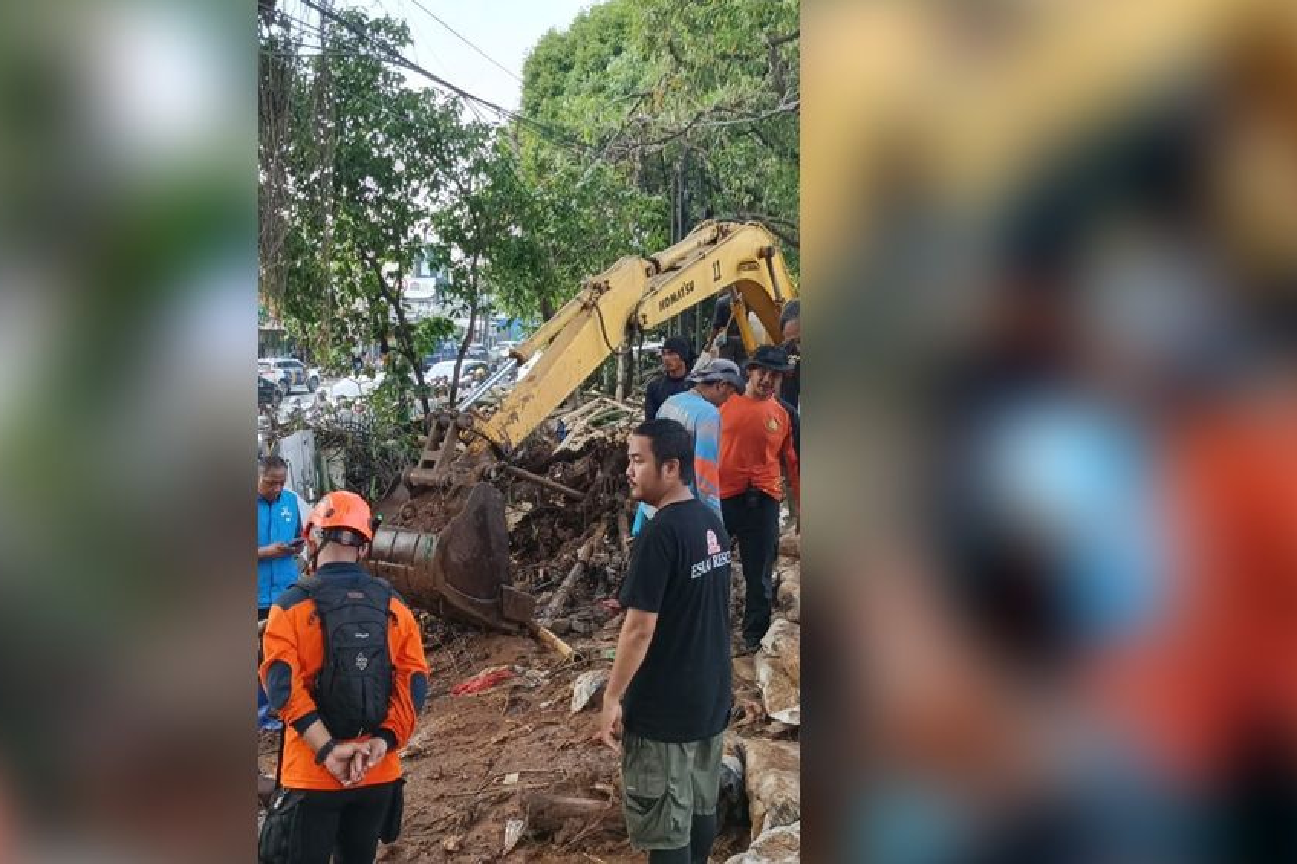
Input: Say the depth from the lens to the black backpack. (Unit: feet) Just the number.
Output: 13.0
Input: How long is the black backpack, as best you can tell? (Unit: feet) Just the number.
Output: 1.6
